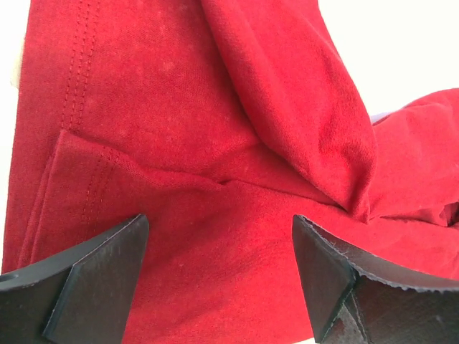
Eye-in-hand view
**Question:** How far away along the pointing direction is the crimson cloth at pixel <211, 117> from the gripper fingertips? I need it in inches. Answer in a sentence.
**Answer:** Moving straight along its axis, the tool tip reaches the level of the crimson cloth at pixel <211, 117> after 1.8 inches.

